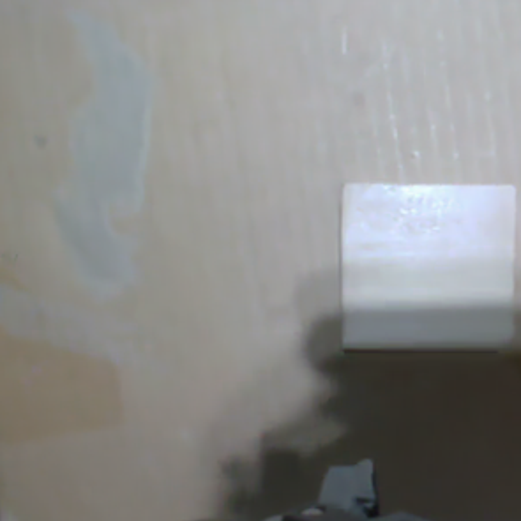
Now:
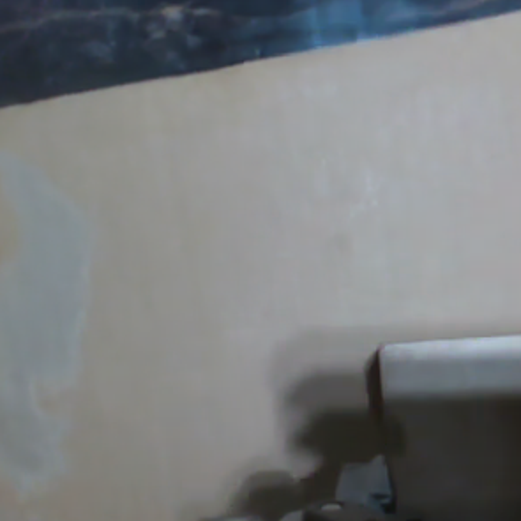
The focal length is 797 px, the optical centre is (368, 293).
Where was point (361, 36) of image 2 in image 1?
out of view
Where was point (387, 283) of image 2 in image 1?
[397, 135]
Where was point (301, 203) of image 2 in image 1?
[327, 64]
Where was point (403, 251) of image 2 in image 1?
[412, 108]
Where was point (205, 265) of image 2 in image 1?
[246, 114]
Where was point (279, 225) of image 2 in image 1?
[309, 82]
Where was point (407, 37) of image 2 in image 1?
out of view
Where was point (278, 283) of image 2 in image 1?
[306, 131]
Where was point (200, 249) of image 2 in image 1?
[242, 100]
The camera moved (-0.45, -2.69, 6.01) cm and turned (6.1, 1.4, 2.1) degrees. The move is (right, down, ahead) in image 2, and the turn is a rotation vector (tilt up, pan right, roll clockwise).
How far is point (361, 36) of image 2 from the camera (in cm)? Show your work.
Match in image 1: out of view, so can't triangulate
Depth ≈ 27.5 cm
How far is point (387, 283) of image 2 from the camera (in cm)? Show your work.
Match in image 1: (397, 135)
Lens distortion: small
Corrected for the turn = (397, 135) rotated by (-6.1, -1.4, -2.1) degrees = (373, 221)
Parallax in y = 221 − 283 = -62 px
Pixels from centre = 221 − 293 = -72 px
Depth = (focal length × move down − pixels from centre × move ahead) / parallax = (797 × (-2.69) − (-72) × 6.01) / (-62) = (-2143.93 − (-432.72)) / (-62) = -1711.21 / (-62) = 27.6 cm
